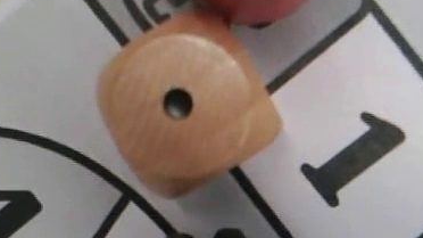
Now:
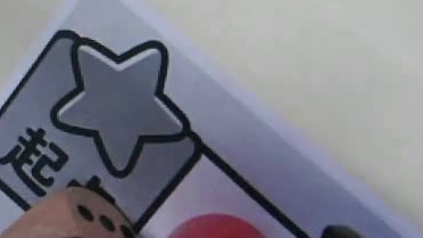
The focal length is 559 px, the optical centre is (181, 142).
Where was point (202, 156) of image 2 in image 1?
[369, 15]
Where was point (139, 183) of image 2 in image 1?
[277, 37]
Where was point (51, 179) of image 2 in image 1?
[167, 16]
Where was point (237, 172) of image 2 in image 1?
[408, 42]
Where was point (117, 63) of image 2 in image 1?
out of view
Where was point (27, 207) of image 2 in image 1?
[126, 44]
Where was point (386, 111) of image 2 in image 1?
out of view
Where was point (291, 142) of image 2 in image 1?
out of view
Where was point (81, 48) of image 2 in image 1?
out of view
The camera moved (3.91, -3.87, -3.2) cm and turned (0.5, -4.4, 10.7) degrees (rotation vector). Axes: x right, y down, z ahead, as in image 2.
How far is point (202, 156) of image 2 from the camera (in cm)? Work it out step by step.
Same point in image 1: (369, 15)
Lens distortion: small
With the camera's turn undone = (369, 15) rotated by (-0.5, 4.4, -10.7) degrees = (390, -21)
Disparity in x = 390 - 202 = 188 px
Pixels from centre = 390 - 181 = 209 px
Depth = (focal length * move right - pixels from centre * move ahead) / disparity = (559 * 3.91 - 209 * (-3.2)) / 188 = (2185.69 - (-668.8)) / 188 = 2854.49 / 188 = 15.2 cm
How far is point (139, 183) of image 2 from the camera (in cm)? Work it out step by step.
Same point in image 1: (277, 37)
Lens distortion: small
With the camera's turn undone = (277, 37) rotated by (-0.5, 4.4, -10.7) degrees = (300, 20)
Disparity in y = 20 - 183 = -163 px
Pixels from centre = 20 - 142 = -122 px
Depth = (focal length * move down - pixels from centre * move ahead) / disparity = (559 * (-3.87) - (-122) * (-3.2)) / (-163) = (-2163.33 - 390.4) / (-163) = -2553.73 / (-163) = 15.7 cm
